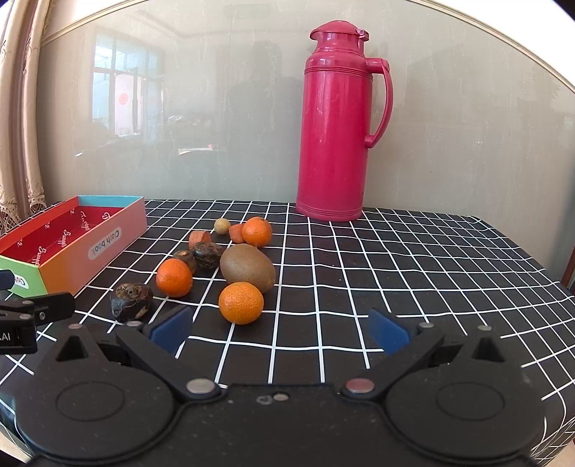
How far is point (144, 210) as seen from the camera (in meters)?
0.403

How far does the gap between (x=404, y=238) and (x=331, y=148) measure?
204 mm

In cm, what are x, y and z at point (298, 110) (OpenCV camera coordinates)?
(2.5, -26.6, 54.4)

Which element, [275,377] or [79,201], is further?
[79,201]

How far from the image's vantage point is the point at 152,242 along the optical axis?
1.240 ft

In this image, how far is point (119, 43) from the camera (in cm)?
46.3

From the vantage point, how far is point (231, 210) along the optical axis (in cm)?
52.8

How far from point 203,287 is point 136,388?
0.247m

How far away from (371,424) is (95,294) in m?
0.315

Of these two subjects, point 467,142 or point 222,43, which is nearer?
point 222,43

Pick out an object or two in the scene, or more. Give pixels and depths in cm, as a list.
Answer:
- kiwi (248, 267): 26.2 cm
- black checked tablecloth (397, 274): 33.2 cm
- mandarin (241, 302): 22.5 cm
- box (70, 249): 23.0 cm

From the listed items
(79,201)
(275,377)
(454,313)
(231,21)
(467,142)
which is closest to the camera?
(275,377)

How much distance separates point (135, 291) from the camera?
0.722ft

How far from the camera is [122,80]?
50.6cm

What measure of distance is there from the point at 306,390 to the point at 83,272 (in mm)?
321

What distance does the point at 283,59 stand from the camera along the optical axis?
0.499 metres

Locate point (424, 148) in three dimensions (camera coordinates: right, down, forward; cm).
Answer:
(32.5, -20.4, 55.8)

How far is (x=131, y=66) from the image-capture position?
49.3cm
